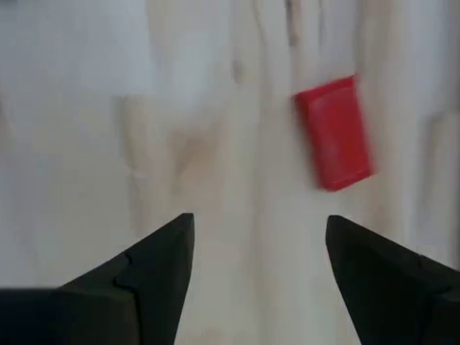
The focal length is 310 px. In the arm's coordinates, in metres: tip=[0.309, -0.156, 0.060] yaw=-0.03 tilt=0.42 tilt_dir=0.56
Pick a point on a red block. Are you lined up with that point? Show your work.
Red block: pixel (336, 132)
Going straight down, the gripper lands at: (206, 191)
Error right in the image ≈ 0.073 m
Error up in the image ≈ 0.033 m
Image right, in the arm's axes = (cos(yaw), sin(yaw)) = (cos(-0.03), sin(-0.03)) = (1.000, -0.030)
Image up, in the arm's axes = (-sin(yaw), cos(yaw)) = (0.030, 1.000)
Move = error right × image right + error up × image up = 0.073 × (1.000, -0.030) + 0.033 × (0.030, 1.000) = (0.074, 0.031) m
New position = tip + move = (0.309, -0.156) + (0.074, 0.031) = (0.383, -0.125) m
Distance to move = √(0.074² + 0.031²) = 0.080 m
Lined up (within 0.02 m)? 0.080 ≥ 0.02, so no
